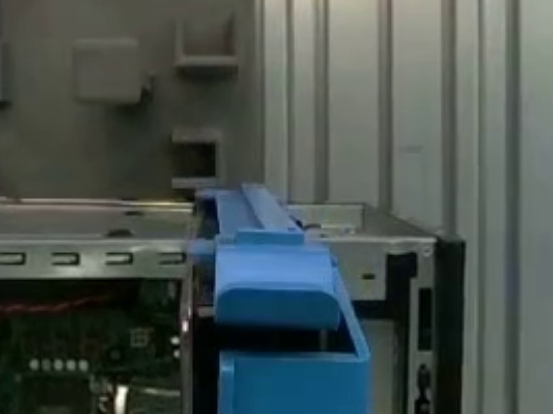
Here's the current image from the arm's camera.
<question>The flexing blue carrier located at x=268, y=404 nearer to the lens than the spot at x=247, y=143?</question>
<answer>yes</answer>
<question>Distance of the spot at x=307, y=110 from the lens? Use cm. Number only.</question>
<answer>51.3</answer>
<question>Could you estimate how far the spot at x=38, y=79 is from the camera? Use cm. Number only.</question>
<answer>48.6</answer>
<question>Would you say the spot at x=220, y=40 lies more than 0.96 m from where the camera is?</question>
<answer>no</answer>
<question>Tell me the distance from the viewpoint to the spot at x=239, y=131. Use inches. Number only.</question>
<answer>19.9</answer>
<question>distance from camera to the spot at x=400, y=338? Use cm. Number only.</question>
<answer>36.1</answer>
